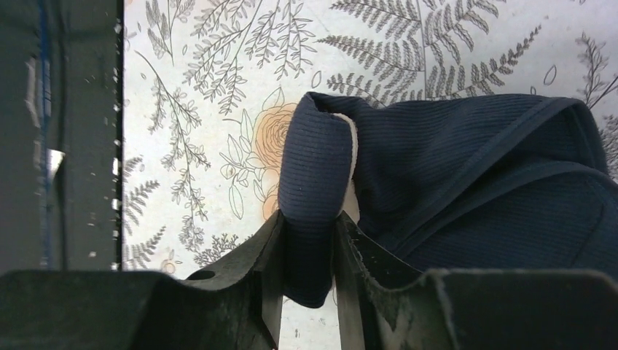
Q1. Say whether the navy underwear seen at 467,182 sits closer to the lens than the point at 66,45 does.
[A] Yes
[B] No
A1. A

Q2. Distance of the point at 229,92 from camera < 400 mm?
[A] Yes
[B] No
A2. A

Q3. How far away from the viewer does the point at 193,261 sit?
[A] 105 mm
[B] 200 mm
A3. B

